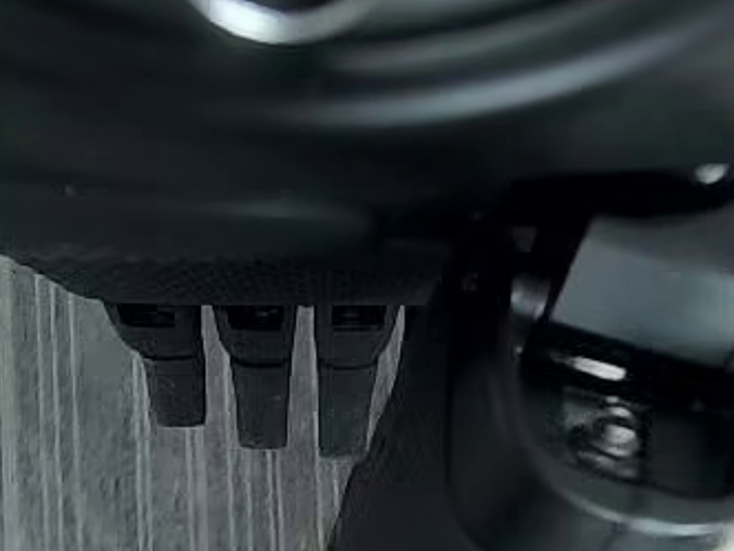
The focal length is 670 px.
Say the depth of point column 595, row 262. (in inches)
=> 2.3 inches
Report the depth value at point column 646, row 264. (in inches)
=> 2.3 inches
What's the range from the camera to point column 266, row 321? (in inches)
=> 4.7 inches
